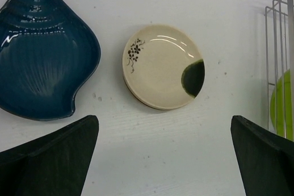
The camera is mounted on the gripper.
Q: how far sideways is the rack at pixel (290, 41) from the tool tip
Tell me briefly.
A: Estimate: 23.3 centimetres right.
Q: Please say whether the dark blue teardrop dish at pixel (37, 50) lies to the right of the robot's hand. (Y/N)
A: N
Q: How far in the gripper's pointing direction does the rack at pixel (290, 41) lie beyond the fingertips? Tell me briefly.
A: 26.6 centimetres or so.
Q: depth from camera for the dark blue teardrop dish at pixel (37, 50)
Answer in a sentence.
A: It's roughly 31.5 centimetres from the lens.
Q: 40 centimetres forward along the gripper axis — would that still leave it short of the cream plate at pixel (163, 67)? (Y/N)
A: N
